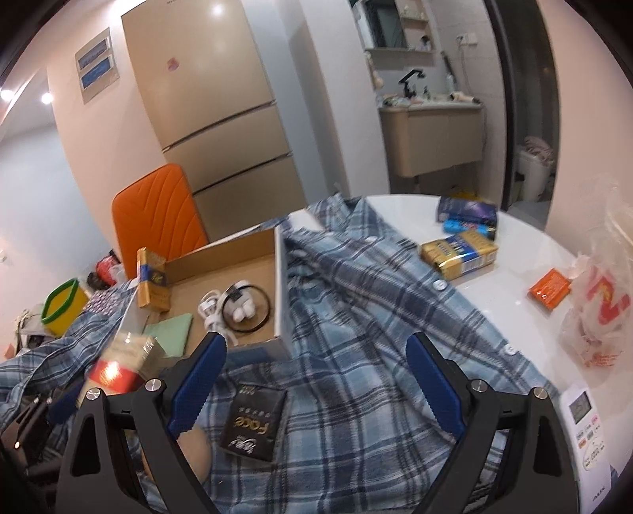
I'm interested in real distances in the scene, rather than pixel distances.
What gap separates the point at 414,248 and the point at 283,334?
0.178 m

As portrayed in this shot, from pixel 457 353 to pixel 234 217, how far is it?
104.9cm

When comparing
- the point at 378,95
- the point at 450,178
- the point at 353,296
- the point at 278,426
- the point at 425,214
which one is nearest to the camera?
the point at 278,426

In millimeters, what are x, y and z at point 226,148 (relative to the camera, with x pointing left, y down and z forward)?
(370, -484, 862)

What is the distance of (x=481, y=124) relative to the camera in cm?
111.1

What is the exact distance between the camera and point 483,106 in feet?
3.400

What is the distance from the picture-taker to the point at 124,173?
1122 mm

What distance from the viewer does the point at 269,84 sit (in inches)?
29.83

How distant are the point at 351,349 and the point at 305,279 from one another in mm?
114

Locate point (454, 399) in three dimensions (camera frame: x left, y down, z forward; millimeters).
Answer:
(-45, 44, 62)

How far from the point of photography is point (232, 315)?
0.250 metres

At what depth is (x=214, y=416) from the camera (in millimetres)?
173

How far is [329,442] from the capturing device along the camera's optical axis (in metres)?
0.146

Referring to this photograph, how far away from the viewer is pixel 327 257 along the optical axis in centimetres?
26.3

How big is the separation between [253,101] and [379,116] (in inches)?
26.65

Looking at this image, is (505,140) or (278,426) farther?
(505,140)

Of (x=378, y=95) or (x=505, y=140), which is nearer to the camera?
(x=378, y=95)

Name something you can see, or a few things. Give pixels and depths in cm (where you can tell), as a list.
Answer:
- gold pack [459, 253]: 23.0 cm
- shirt [376, 316]: 20.8 cm
- dark blue box [467, 212]: 29.5 cm
- remote [586, 423]
- white cable [212, 312]
- plastic bag [597, 305]
